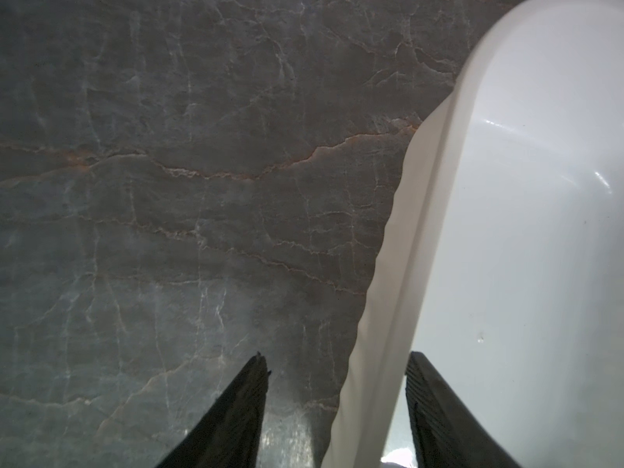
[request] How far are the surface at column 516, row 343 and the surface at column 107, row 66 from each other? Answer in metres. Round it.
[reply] Roughly 0.25m.
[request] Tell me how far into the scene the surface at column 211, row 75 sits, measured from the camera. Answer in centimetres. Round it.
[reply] Roughly 13cm.
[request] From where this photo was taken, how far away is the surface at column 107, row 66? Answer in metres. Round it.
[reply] Roughly 0.12m.
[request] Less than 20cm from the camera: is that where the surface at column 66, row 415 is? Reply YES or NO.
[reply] YES.
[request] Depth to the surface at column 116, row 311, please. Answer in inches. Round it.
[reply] Roughly 5in.
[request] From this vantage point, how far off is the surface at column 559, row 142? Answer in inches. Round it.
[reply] Roughly 5in.
